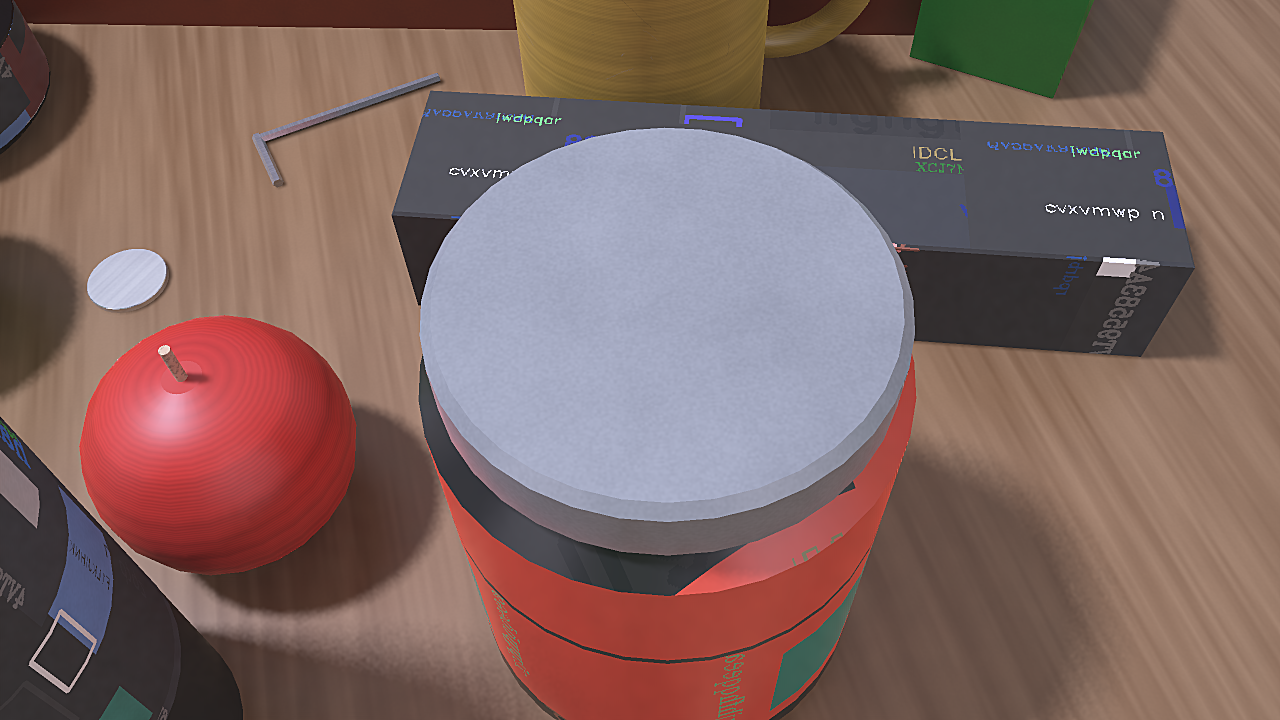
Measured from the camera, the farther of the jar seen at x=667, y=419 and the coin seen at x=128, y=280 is the coin.
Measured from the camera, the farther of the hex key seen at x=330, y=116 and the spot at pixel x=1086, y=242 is the hex key seen at x=330, y=116.
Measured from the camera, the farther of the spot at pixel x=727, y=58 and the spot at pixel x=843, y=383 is the spot at pixel x=727, y=58.
